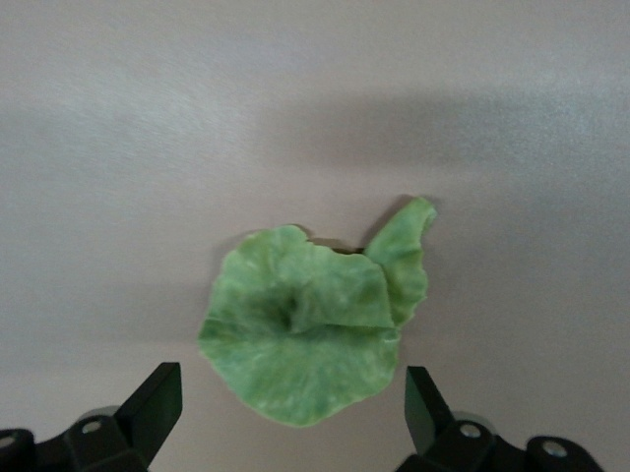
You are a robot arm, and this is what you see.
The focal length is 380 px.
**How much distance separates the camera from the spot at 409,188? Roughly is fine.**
Approx. 19 centimetres.

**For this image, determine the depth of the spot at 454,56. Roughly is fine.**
Approx. 17 centimetres.

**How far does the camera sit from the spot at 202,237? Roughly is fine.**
Approx. 20 centimetres.

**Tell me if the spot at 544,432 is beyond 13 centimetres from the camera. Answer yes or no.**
Yes.

